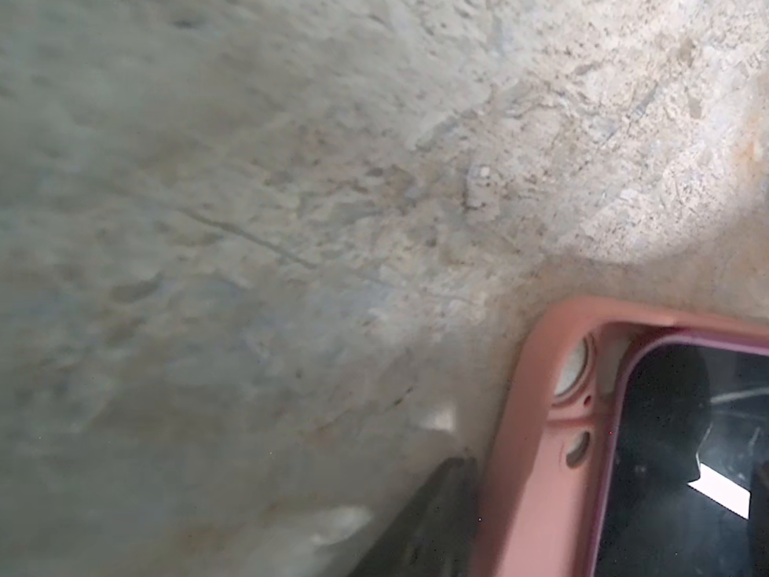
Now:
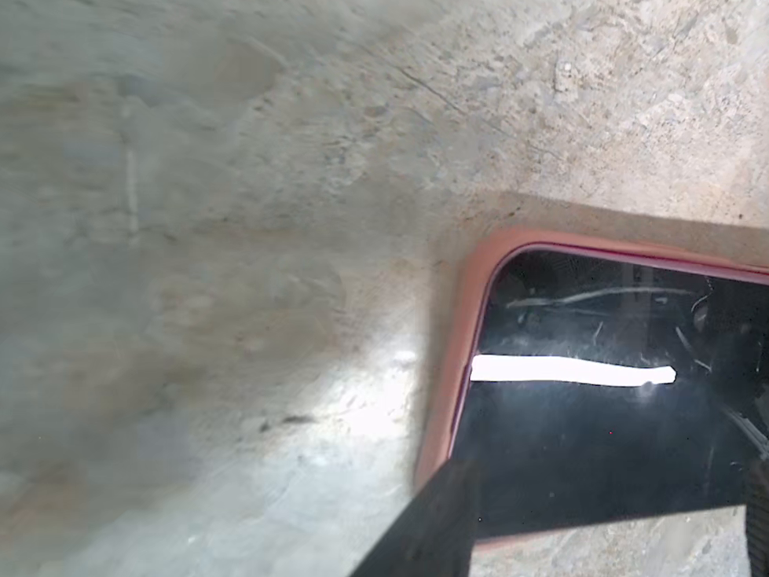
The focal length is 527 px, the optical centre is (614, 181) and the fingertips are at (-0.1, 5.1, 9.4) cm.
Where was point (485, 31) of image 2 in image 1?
[351, 132]
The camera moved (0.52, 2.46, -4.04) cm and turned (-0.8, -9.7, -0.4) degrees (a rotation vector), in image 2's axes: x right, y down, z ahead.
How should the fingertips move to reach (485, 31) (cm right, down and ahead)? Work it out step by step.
In image 1: (351, 132)
Lens distortion: small, but non-square pixels can throw off triangulation
Depth by eye ≈ 12.3 cm
Right of the camera ≈ -3.0 cm
Down from the camera ≈ -3.3 cm
From the fingertips = (right, down, depth) − fingertips = (-3.0, -3.3, 12.3) − (-0.1, 5.1, 9.4) = (-2.9, -8.4, 2.9) cm
Is that point where the fingertips would close? no
